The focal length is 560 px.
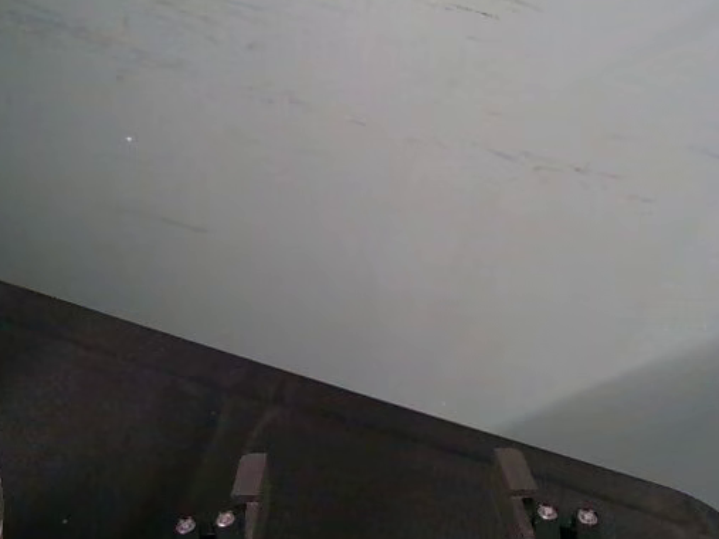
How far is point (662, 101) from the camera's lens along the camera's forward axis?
1.829 ft

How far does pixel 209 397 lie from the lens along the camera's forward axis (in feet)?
1.109

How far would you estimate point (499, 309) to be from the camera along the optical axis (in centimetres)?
66.5

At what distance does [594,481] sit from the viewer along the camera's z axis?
35.6 centimetres

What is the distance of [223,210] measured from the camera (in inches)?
26.26

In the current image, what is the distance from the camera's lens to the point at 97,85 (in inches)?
24.83

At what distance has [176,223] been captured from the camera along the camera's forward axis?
2.237 feet

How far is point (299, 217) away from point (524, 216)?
0.833 feet

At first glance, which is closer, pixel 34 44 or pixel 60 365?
pixel 60 365

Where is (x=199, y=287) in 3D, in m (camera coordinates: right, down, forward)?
(-0.206, 0.023, 0.711)

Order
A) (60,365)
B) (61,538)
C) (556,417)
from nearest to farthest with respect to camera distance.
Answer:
(61,538), (60,365), (556,417)

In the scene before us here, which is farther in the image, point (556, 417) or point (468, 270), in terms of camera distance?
point (556, 417)

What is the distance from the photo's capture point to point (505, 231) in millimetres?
629

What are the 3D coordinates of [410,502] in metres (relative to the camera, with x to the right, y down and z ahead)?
(0.027, 0.126, 0.303)

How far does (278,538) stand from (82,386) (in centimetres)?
14.7

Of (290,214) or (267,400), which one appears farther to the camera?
(290,214)

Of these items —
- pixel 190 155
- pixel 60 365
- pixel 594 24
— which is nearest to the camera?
pixel 60 365

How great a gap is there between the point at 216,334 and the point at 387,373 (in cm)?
23.1

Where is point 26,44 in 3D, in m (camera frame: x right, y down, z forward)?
(-0.384, -0.259, 0.624)

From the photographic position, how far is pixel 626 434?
70.8cm

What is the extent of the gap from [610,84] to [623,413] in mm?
395

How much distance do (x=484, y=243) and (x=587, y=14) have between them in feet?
0.820

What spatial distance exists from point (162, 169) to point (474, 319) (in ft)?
1.359
